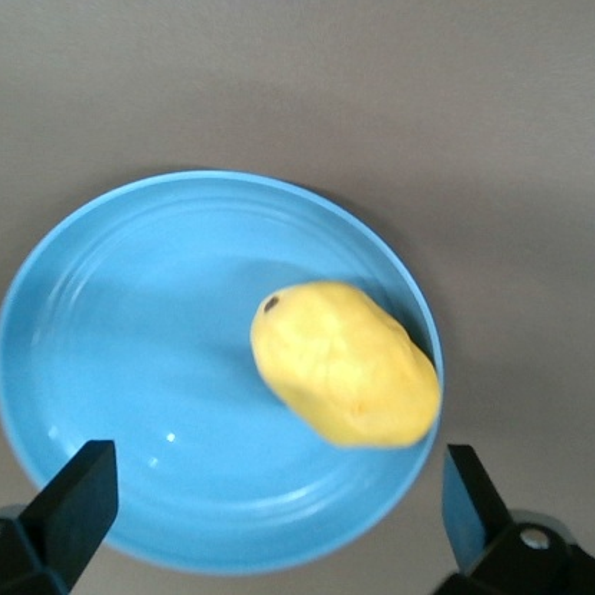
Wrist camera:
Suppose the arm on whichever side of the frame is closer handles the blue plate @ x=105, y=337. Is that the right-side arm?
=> No
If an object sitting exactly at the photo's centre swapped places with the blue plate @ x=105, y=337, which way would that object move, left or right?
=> Left
